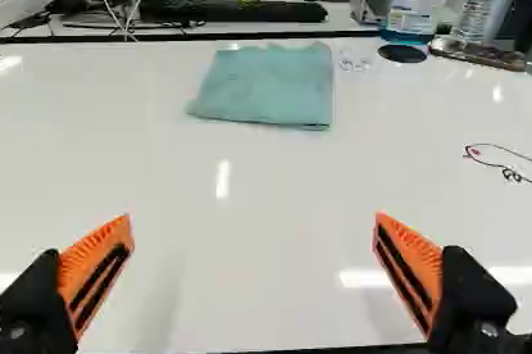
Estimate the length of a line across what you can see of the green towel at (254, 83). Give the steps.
True size ≈ 20.7 cm
Edge pixels: (201, 82), (332, 85)
Apparent size = √((332 − 201)² + (85 − 82)²) = 131 px
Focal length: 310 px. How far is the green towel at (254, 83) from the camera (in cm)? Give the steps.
Distance from the camera = focal length × true size ÷ apparent size = 310 × 20.7 ÷ 131 = 49.0 cm
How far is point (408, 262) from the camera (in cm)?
14.0
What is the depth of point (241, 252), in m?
0.26
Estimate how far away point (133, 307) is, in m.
0.23
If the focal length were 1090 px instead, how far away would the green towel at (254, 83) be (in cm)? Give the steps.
Distance from the camera = focal length × true size ÷ apparent size = 1090 × 20.7 ÷ 131 = 172.2 cm
